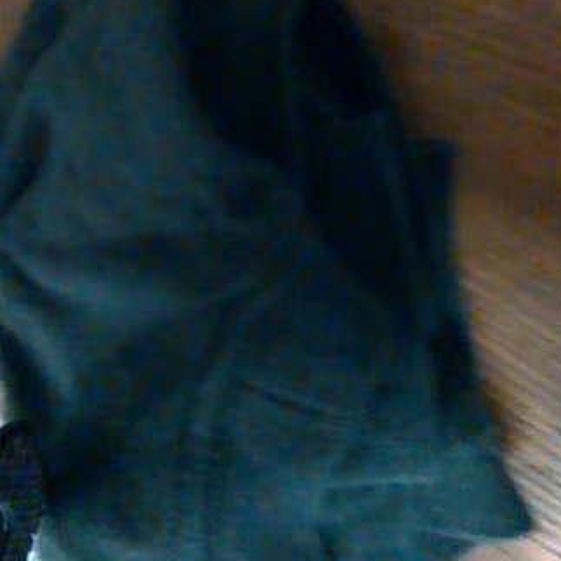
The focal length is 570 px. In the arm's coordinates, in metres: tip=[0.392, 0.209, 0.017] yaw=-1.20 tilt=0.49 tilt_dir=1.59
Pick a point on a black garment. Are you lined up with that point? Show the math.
Black garment: pixel (228, 320)
Going straight down, the gripper lands at: (317, 447)
Offset right in the picture ≈ -0.015 m
Offset up in the picture ≈ 0.021 m
Picture right, in the arm's axes = (cos(yaw), sin(yaw)) = (cos(-1.20), sin(-1.20)) = (0.362, -0.932)
Picture up, in the arm's axes = (-sin(yaw), cos(yaw)) = (0.932, 0.362)
Move = offset right × picture right + offset up × picture up = -0.015 × (0.362, -0.932) + 0.021 × (0.932, 0.362) = (0.014, 0.022) m
New position = tip + move = (0.392, 0.209) + (0.014, 0.022) = (0.406, 0.231) m
Length of the move = √(0.014² + 0.022²) = 0.026 m
Lined up (within 0.02 m)? 0.026 ≥ 0.02, so no
